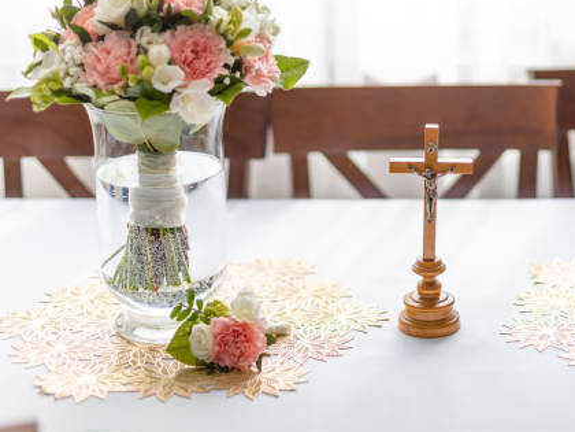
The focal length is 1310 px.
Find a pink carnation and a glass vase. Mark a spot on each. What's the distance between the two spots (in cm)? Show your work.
Pink carnation: at (197, 51), depth ~ 116.0 cm
Glass vase: at (158, 213), depth ~ 124.1 cm
Gap across the image ~ 15.5 cm
Depth gap = 124.1 - 116.0 = 8.1 cm
Straight-line distance = sqrt(gap across the image**2 + depth gap**2) = sqrt(15.5**2 + 8.1**2) = 17.5 cm
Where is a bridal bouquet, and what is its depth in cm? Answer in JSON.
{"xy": [158, 74], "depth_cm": 114.3}
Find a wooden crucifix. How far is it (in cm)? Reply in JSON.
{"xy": [429, 266], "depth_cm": 129.8}
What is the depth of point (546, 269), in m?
1.464
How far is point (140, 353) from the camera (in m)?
1.266
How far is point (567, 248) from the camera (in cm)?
153.7
